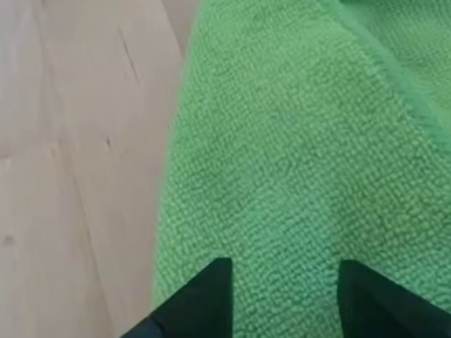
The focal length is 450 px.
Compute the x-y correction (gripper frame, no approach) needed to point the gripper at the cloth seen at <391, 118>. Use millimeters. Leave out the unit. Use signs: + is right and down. 26, -34
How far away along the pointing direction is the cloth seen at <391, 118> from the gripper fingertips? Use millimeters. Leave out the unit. 25
